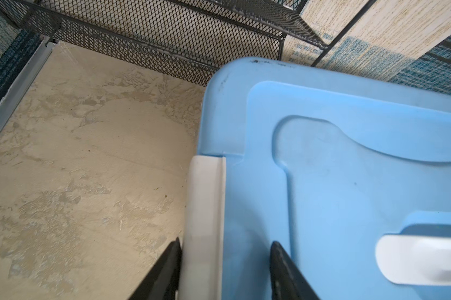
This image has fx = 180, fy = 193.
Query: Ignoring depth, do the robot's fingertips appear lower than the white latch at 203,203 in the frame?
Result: yes
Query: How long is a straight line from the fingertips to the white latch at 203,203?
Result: 1.1 in
